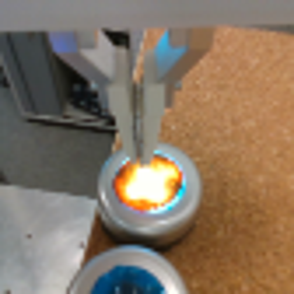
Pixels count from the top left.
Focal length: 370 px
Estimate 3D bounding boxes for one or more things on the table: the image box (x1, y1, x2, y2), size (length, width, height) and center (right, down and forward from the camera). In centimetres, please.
1. round silver container: [98, 144, 203, 248]; [6.5, 5.9, 4.1]; [0.1, 3.6, 24.3] cm

